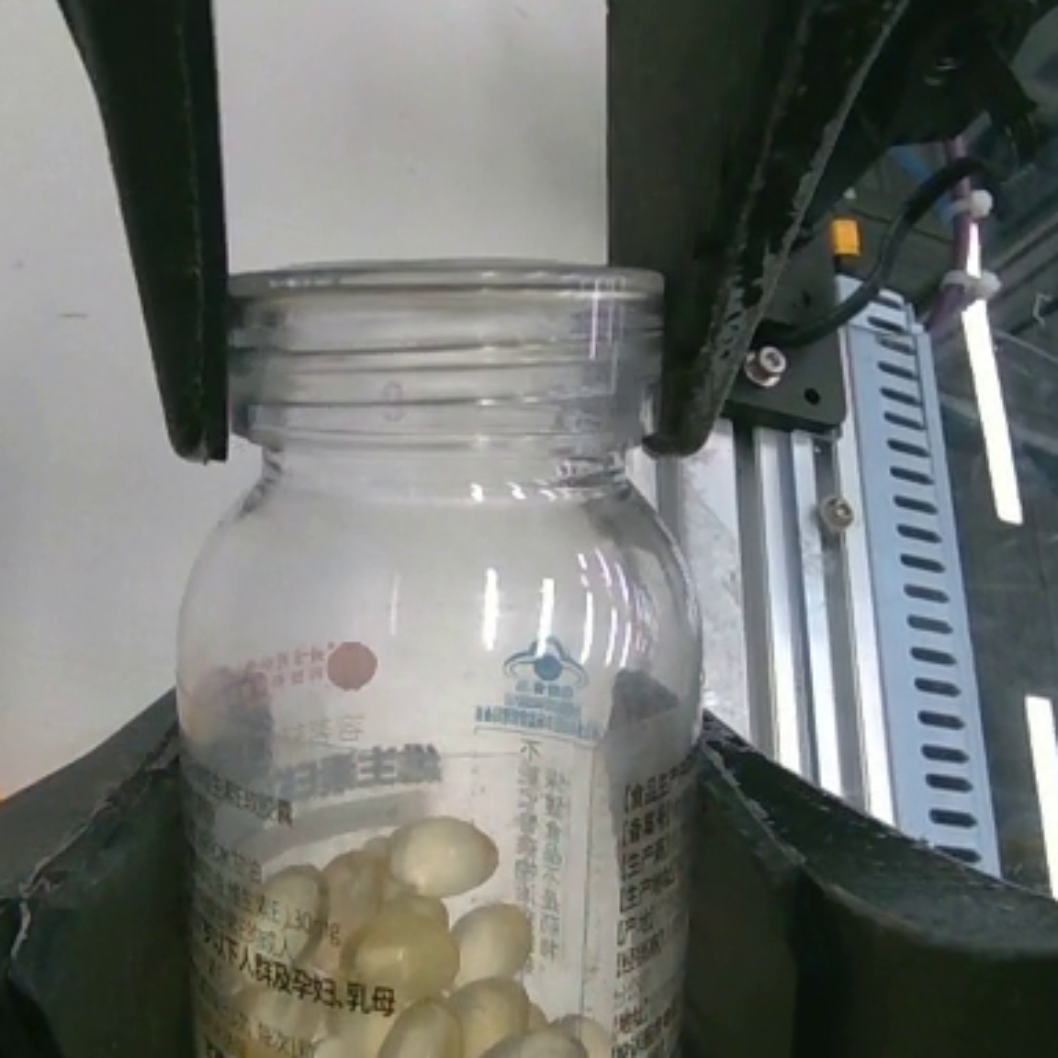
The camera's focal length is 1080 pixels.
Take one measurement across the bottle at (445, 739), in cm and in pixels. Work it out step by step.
Actual span ≈ 4.8 cm
Edges: (183, 739), (695, 739)
Apparent span = 695 - 183 = 512 px
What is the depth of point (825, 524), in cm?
35.4
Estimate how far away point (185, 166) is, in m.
0.08
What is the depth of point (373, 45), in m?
0.36
